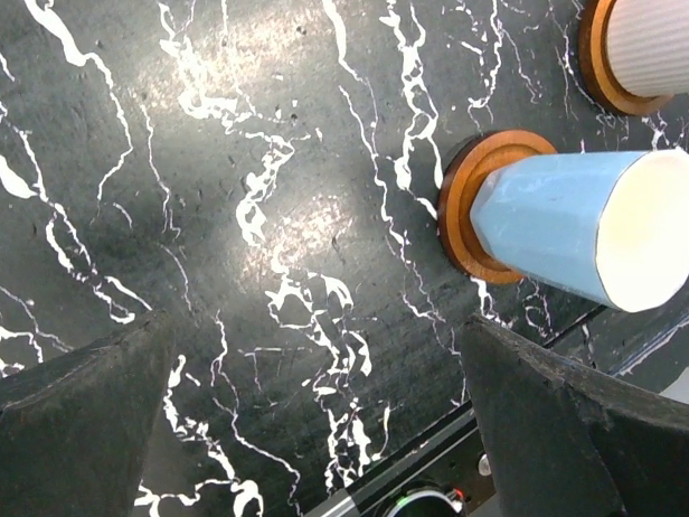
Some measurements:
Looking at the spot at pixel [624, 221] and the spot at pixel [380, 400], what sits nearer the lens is the spot at pixel [624, 221].
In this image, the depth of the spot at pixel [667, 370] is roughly 0.47 m.
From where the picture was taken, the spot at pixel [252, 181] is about 0.29 m away.
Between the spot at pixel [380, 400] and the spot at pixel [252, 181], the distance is 0.18 m.
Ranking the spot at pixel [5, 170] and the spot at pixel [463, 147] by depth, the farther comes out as the spot at pixel [463, 147].
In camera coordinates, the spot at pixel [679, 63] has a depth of 0.32 m.
